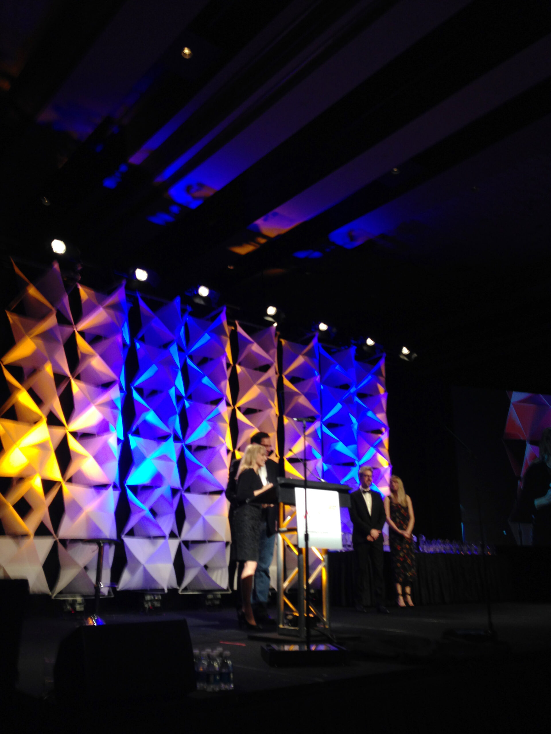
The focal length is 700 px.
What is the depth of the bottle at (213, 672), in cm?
385.4
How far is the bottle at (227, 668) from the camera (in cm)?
387.7
